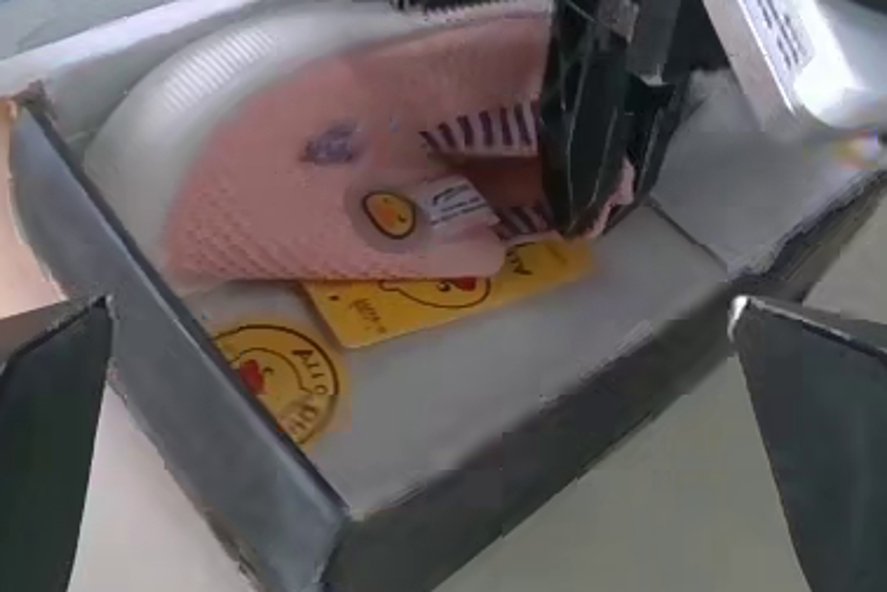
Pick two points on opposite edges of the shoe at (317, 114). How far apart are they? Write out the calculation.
True size ≈ 6.9 cm
Endpoints: (312, 6), (325, 278)
Size in pixels = sqrt((325 - 312)^2 + (278 - 6)^2) = 272 px
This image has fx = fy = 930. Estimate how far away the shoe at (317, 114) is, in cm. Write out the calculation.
Depth = focal length * true size / size in pixels = 930 * 6.9 / 272 = 23.6 cm
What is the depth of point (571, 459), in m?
0.208
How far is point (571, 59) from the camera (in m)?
0.219
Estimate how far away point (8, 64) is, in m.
0.232
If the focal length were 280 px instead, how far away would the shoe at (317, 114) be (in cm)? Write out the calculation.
Depth = focal length * true size / size in pixels = 280 * 6.9 / 272 = 7.1 cm
